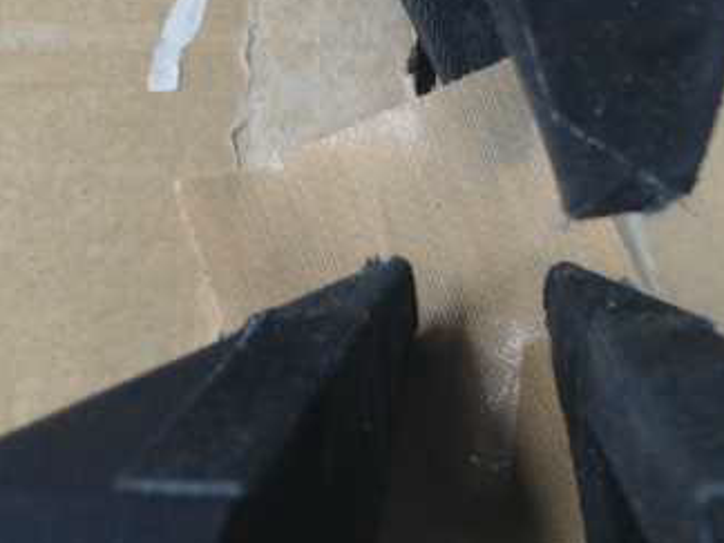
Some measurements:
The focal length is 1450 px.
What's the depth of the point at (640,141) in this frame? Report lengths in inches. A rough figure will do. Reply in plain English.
Around 5 inches.

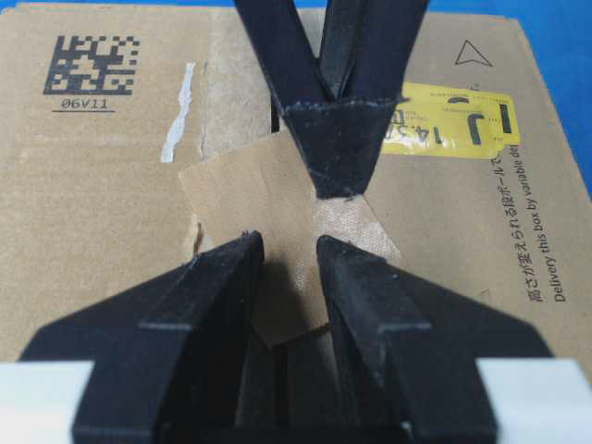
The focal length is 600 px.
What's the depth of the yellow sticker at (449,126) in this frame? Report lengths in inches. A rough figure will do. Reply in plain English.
Around 8 inches.

